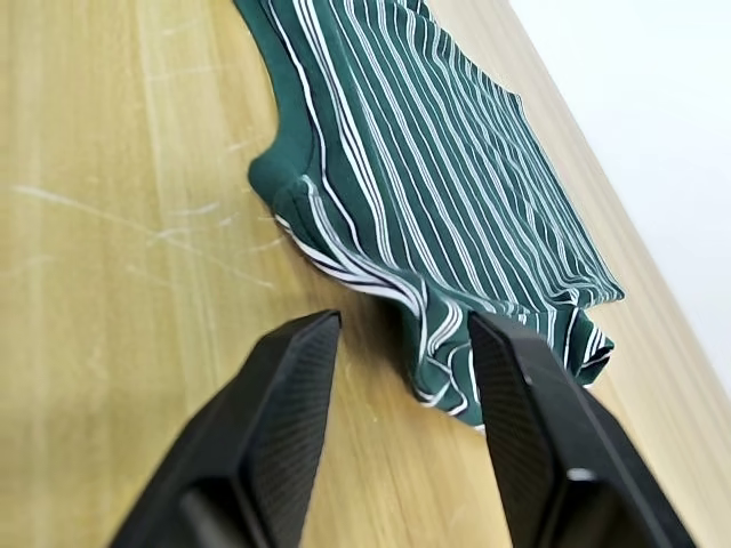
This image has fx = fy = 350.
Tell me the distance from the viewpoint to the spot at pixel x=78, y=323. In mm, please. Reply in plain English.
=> From the lens, the spot at pixel x=78, y=323 is about 98 millimetres away.
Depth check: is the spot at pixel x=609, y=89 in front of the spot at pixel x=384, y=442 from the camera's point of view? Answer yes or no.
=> No.
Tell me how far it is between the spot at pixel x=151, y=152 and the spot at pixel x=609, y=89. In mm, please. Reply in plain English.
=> The spot at pixel x=151, y=152 and the spot at pixel x=609, y=89 are 741 millimetres apart.
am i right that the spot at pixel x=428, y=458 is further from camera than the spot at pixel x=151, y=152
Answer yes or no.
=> Yes.
